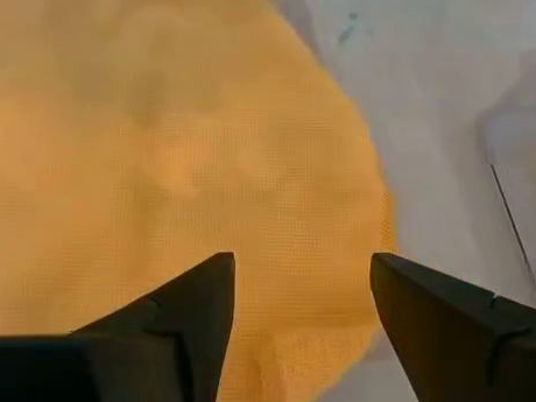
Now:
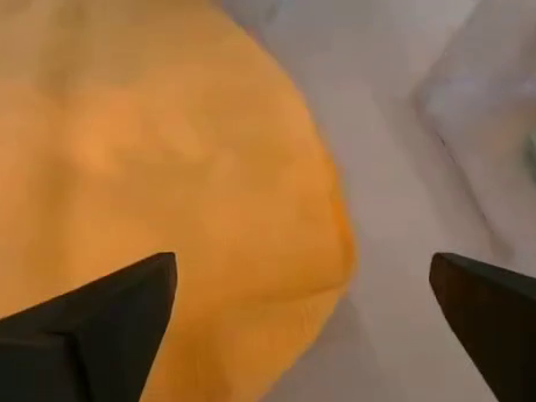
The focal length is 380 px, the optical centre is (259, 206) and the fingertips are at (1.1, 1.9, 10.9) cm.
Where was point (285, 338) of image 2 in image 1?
[331, 359]
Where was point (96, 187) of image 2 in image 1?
[176, 204]
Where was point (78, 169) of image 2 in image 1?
[161, 187]
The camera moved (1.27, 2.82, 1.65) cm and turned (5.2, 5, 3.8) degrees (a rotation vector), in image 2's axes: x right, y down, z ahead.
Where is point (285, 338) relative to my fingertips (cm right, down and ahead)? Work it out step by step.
In image 1: (331, 359)
Lens distortion: small
Without the rotation = (331, 359) rotated by (-5.2, -5, -3.8) degrees = (311, 394)
Shift in y = 394 - 338 = 56 px
Pixels from centre = 394 - 206 = 188 px
Depth = (focal length * move down - pixels from centre * move ahead) / shift = (380 * 2.82 - 188 * 1.65) / 56 = (1071.6 - 310.2) / 56 = 761.4 / 56 = 13.6 cm
Right of the camera = (x - centre x) * depth / focal length = (285 - 259) * 13.6 / 380 = 0.9 cm
Down from the camera = (y - centre y) * depth / focal length = (338 - 206) * 13.6 / 380 = 4.7 cm
Offset = (right, down, depth) - fingertips = (0.9, 4.7, 13.6) - (1.1, 1.9, 10.9) = (-0.2, 2.8, 2.7) cm
Would closing now pinch that exact spot? no
